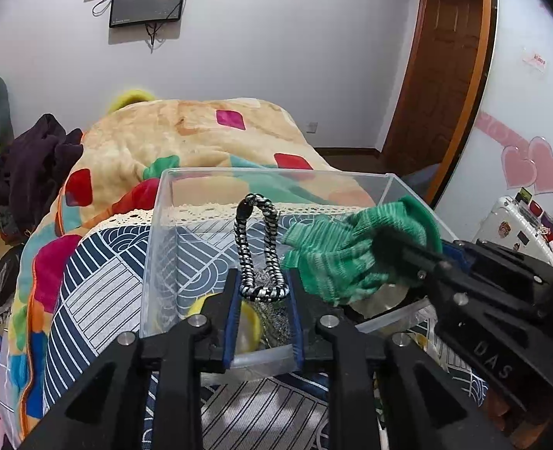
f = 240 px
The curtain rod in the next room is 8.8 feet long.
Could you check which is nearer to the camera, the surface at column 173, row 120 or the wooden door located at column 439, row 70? the surface at column 173, row 120
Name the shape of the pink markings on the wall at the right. Hearts
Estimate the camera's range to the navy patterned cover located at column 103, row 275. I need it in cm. approx. 16.7 centimeters
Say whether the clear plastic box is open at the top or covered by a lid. The clear plastic box is open at the top.
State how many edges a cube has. 12 edges
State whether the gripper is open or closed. The gripper is partly open, with a gap between its fingertips.
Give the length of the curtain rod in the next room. 8.8 feet
